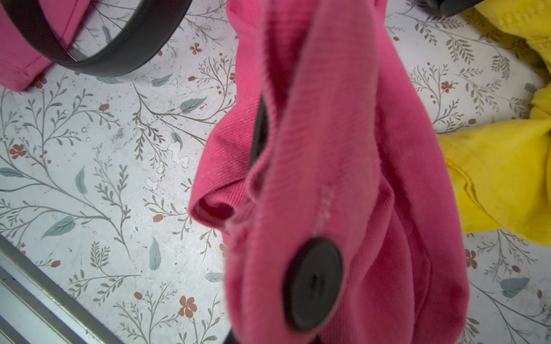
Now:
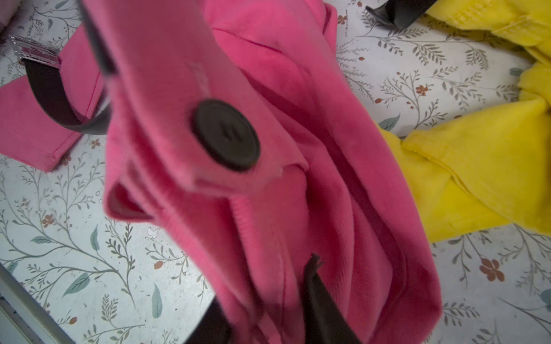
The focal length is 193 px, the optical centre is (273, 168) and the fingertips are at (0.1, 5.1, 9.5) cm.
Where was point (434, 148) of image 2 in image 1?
[457, 155]
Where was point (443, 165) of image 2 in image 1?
[463, 172]
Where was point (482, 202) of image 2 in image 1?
[484, 208]
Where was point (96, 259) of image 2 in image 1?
[83, 203]
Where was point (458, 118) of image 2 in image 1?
[475, 124]
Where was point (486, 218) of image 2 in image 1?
[482, 222]
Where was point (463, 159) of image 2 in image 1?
[481, 169]
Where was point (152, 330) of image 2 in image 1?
[149, 281]
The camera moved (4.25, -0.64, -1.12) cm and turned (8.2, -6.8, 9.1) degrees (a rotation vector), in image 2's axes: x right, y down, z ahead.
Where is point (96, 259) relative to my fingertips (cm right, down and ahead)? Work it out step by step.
Match in image 1: (83, 203)
Lens distortion: small
Without the rotation = (83, 203) rotated by (-8.2, 6.8, -9.1) degrees = (126, 254)
Parallax in x = 126 - 96 = 30 px
Pixels from centre = 126 - 273 = -147 px
Depth = (focal length · move right - pixels from centre · move ahead) / parallax = (193 · 4.25 - (-147) · (-1.12)) / 30 = (820.25 - 164.64) / 30 = 655.61 / 30 = 21.9 cm
Right of the camera ≈ -20.2 cm
Down from the camera ≈ 9.6 cm
From the fingertips = (right, down, depth) - fingertips = (-20.2, 9.6, 21.9) - (0.1, 5.1, 9.5) = (-20.3, 4.5, 12.4) cm
Between the fingers? no
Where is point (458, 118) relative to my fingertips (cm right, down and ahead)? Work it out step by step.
Match in image 1: (475, 124)
Lens distortion: small
Without the rotation = (475, 124) rotated by (-8.2, 6.8, -9.1) degrees = (512, 112)
Parallax in x = 512 - 458 = 54 px
Pixels from centre = 512 - 273 = 239 px
Depth = (focal length · move right - pixels from centre · move ahead) / parallax = (193 · 4.25 - 239 · (-1.12)) / 54 = (820.25 - (-267.68)) / 54 = 1087.93 / 54 = 20.1 cm
Right of the camera ≈ 19.3 cm
Down from the camera ≈ -4.9 cm
From the fingertips = (right, down, depth) - fingertips = (19.3, -4.9, 20.1) - (0.1, 5.1, 9.5) = (19.2, -10.0, 10.6) cm
Between the fingers? no
